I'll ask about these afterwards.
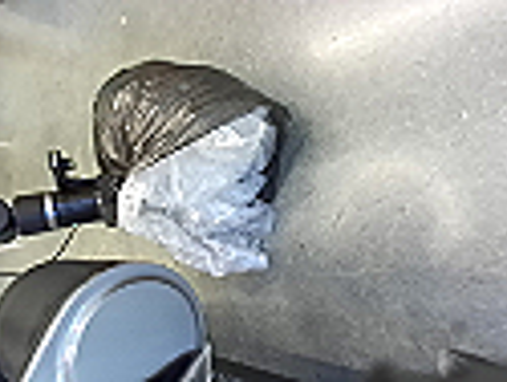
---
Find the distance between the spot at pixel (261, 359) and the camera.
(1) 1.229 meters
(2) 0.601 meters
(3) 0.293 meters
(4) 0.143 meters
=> 2
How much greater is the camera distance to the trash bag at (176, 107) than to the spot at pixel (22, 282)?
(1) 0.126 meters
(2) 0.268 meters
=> 1
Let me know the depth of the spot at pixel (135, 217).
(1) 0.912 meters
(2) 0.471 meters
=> 2
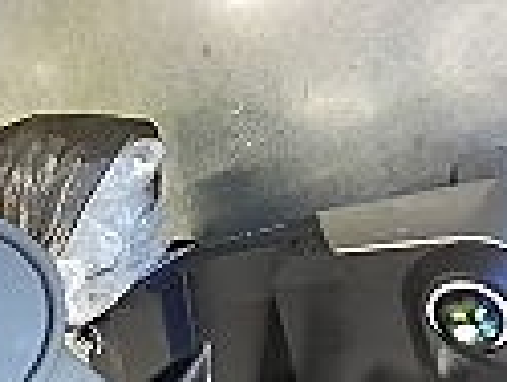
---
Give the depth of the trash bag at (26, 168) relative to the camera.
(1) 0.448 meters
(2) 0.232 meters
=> 1
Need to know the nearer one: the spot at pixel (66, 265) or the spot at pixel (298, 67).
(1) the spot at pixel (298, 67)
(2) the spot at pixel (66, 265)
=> 2
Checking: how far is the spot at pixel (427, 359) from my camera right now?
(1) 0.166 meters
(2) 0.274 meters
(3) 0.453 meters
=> 2
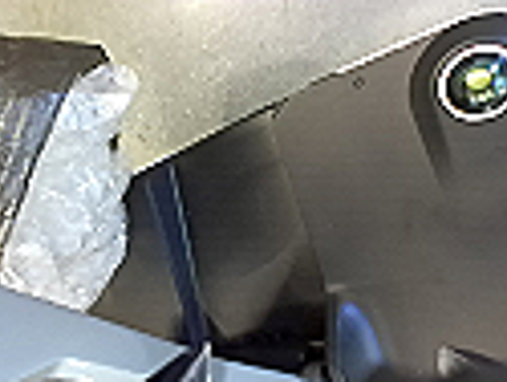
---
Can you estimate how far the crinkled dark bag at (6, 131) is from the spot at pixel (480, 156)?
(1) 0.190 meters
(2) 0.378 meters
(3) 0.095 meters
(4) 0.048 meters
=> 2
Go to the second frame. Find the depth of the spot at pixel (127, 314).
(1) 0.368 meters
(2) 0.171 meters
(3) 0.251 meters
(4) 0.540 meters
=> 4
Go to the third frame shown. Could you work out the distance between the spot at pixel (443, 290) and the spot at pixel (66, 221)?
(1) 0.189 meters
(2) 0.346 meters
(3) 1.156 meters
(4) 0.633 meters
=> 2
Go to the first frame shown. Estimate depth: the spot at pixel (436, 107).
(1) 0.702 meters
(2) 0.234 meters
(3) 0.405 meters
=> 3
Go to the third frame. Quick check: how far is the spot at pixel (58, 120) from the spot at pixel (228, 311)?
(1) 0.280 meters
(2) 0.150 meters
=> 1
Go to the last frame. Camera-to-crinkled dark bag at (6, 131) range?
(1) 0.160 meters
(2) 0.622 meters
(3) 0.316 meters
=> 3
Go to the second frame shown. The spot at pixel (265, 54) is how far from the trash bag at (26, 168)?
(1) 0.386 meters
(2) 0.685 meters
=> 1
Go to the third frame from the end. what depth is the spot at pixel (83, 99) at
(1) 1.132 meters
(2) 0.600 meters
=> 1
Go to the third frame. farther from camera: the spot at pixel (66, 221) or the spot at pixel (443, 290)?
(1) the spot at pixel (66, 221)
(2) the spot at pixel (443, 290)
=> 1
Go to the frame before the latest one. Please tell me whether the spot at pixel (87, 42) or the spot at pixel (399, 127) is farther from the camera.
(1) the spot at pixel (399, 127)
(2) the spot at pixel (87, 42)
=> 2
